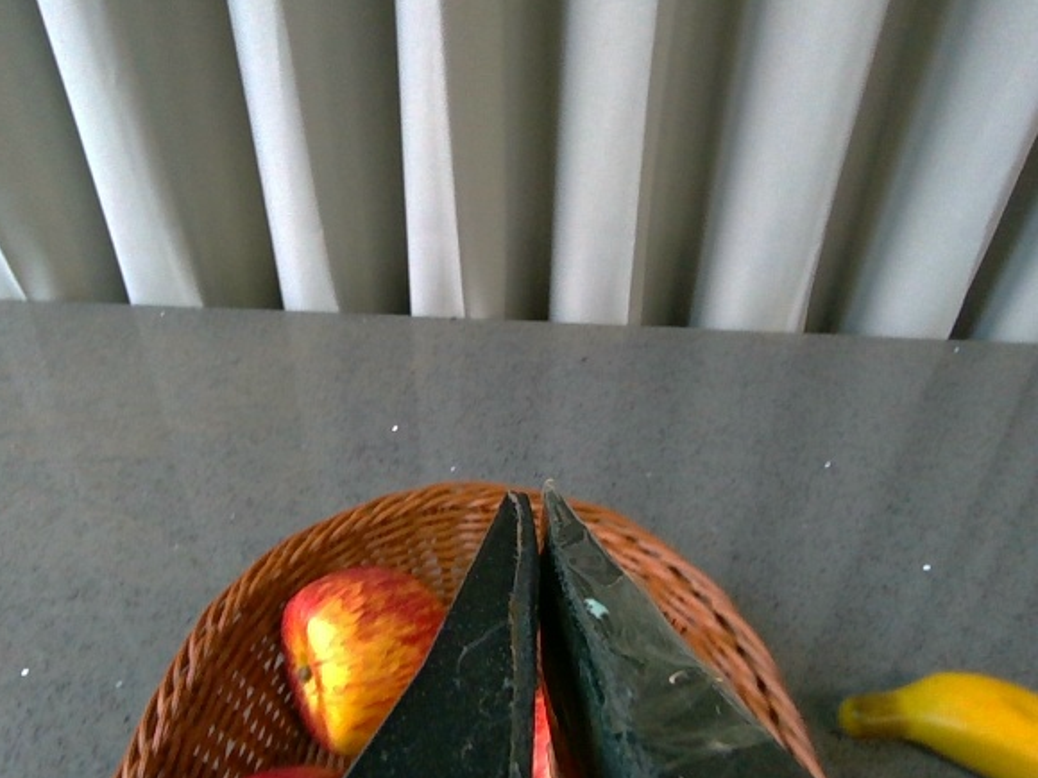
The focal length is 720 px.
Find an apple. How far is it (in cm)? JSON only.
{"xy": [360, 626], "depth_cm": 25.8}
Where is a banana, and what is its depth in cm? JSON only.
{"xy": [976, 719], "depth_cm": 28.7}
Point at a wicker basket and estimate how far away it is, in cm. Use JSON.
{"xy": [221, 719], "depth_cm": 26.9}
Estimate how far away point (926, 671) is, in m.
0.339
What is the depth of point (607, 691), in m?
0.065
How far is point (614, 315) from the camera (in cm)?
61.3
